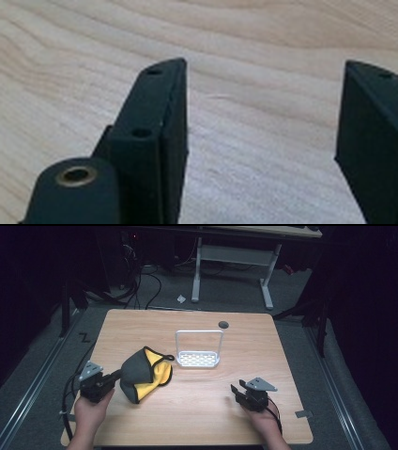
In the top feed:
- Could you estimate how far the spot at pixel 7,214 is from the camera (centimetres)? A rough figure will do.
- 14 cm
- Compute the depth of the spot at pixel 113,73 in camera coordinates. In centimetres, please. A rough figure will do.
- 17 cm
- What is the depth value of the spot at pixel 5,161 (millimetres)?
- 149 mm
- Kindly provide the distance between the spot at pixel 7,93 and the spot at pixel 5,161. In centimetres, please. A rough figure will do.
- 3 cm
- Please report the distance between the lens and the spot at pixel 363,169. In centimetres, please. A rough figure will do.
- 9 cm
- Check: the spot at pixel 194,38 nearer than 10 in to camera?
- yes
